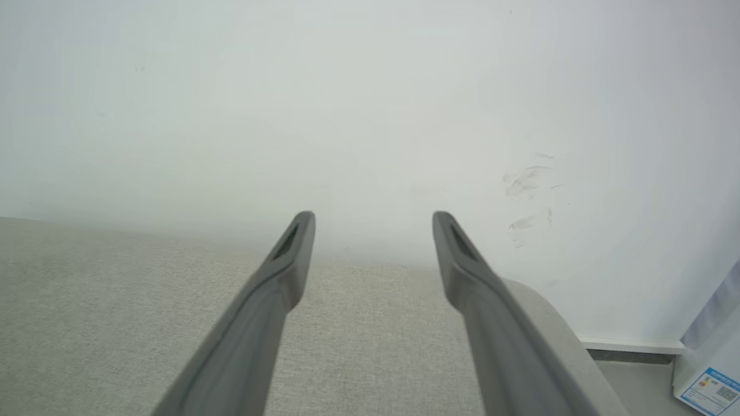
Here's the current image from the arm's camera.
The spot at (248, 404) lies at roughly 56mm from the camera.
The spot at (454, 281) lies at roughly 86mm from the camera.
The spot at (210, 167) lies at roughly 581mm from the camera.
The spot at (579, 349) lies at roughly 366mm from the camera.
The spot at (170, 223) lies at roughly 636mm from the camera.
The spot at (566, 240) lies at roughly 604mm from the camera.
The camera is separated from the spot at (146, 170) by 592mm.
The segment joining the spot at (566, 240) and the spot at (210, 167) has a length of 738mm.
